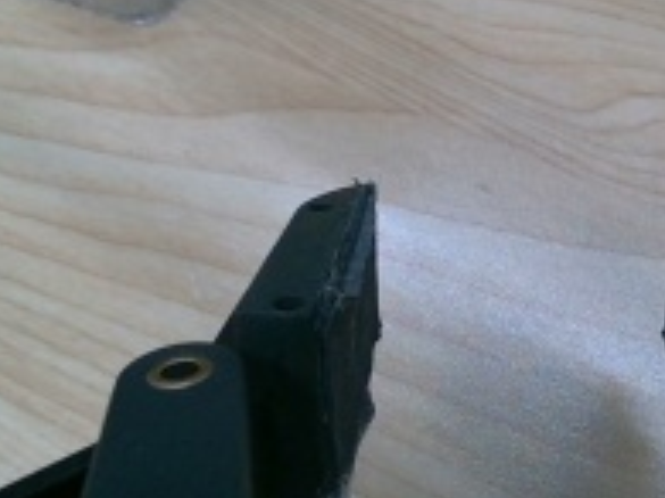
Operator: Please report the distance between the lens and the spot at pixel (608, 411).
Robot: 118 millimeters.
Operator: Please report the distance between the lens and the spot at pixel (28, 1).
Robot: 190 millimeters.
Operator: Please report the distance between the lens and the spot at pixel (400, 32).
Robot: 166 millimeters.
